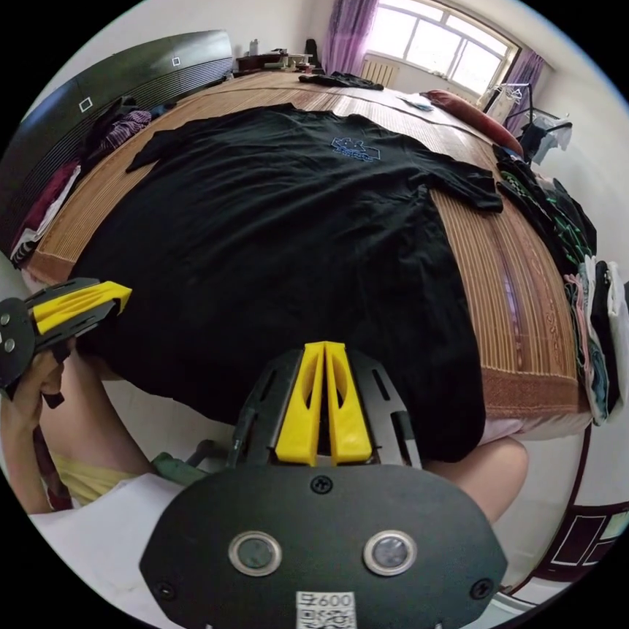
**Question:** Please determine how far apart the point at x=202, y=204 and the point at x=483, y=223 are.
1) 35.4 cm
2) 59.3 cm
3) 21.2 cm
**Answer:** 2

**Question:** depth of the point at x=483, y=223
1) 36.0 cm
2) 19.8 cm
**Answer:** 1

**Question:** How far away does the point at x=385, y=212 sit from the point where this was shot?
1) 52.0 cm
2) 135.2 cm
3) 83.8 cm
4) 32.2 cm
**Answer:** 4

**Question:** For this image, determine the depth of the point at x=297, y=183.
1) 69.8 cm
2) 147.0 cm
3) 33.1 cm
4) 15.7 cm
**Answer:** 3

**Question:** Is the point at x=451, y=397 more remote from the camera than the point at x=256, y=185?
1) Yes
2) No
**Answer:** 2

